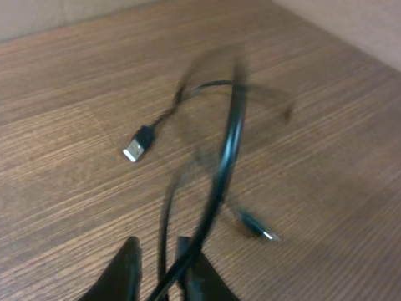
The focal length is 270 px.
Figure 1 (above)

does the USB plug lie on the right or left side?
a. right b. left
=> b. left
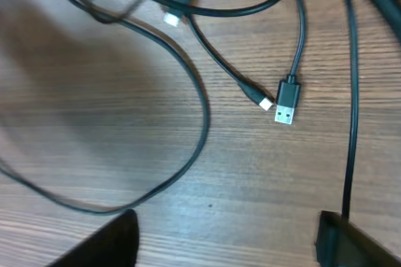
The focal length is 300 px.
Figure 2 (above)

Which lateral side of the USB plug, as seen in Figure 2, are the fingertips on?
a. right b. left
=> b. left
